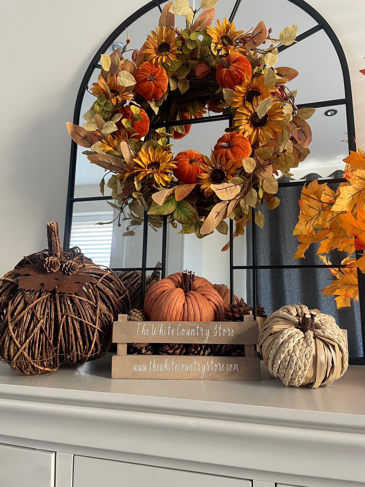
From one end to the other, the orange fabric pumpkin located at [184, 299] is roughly six inches.
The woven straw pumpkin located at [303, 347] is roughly six inches across.
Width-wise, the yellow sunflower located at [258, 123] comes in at four inches.
